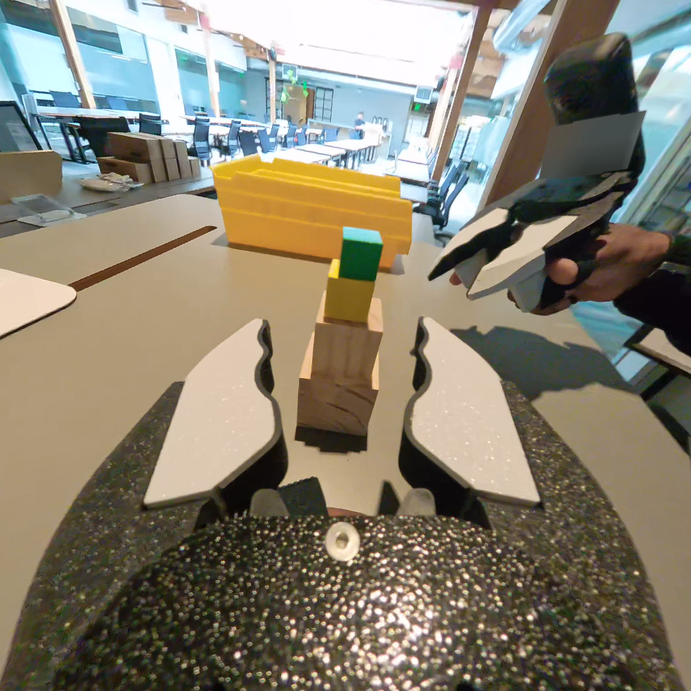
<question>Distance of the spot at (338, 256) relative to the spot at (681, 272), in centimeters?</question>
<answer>Around 37.5 cm.</answer>
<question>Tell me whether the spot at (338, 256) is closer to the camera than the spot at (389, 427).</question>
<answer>Nope.</answer>
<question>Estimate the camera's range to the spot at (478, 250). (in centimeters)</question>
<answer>Around 25.8 cm.</answer>
